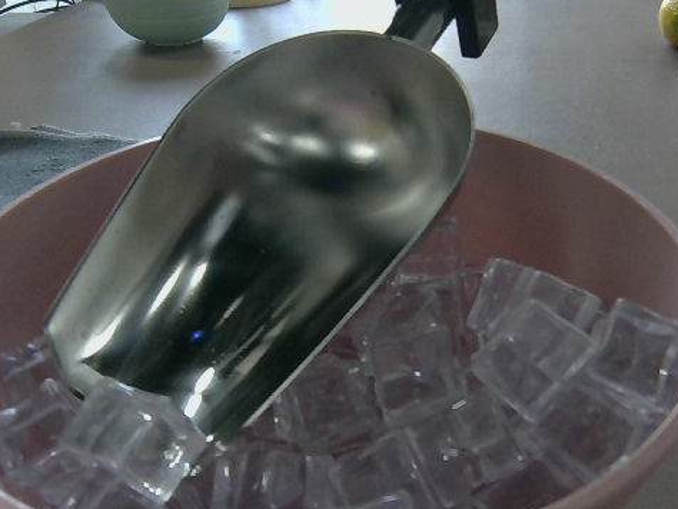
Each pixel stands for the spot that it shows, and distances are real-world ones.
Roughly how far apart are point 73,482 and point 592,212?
17.6 cm

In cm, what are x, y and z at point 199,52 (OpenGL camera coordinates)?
(-14.1, 20.5, -69.4)

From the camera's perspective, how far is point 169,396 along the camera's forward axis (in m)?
0.183

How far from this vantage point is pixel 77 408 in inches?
6.97

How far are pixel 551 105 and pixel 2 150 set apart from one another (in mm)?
416

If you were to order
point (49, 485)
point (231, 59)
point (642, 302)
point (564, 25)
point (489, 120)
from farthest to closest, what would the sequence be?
point (564, 25) > point (231, 59) > point (489, 120) > point (642, 302) > point (49, 485)

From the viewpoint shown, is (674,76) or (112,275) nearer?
(112,275)

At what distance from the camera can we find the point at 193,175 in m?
0.219

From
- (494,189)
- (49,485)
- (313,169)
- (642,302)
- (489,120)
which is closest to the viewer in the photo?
(49,485)

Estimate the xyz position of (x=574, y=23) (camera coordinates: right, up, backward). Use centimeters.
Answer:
(26.7, 26.2, -75.9)

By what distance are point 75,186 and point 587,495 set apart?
18.7 centimetres

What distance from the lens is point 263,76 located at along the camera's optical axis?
220 millimetres

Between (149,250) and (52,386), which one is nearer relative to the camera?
(52,386)

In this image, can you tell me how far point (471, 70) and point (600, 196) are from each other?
0.431 m

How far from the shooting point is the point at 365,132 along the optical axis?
21.9 centimetres

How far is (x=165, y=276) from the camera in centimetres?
20.6

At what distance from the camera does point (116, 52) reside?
2.293ft

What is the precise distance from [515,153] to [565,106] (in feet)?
1.095

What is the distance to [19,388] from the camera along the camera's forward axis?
7.37 inches

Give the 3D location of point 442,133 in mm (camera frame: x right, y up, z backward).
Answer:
(32, 37, -204)

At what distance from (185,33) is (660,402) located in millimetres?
646

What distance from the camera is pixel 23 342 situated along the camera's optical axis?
0.676ft

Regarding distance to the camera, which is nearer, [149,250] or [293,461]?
[293,461]
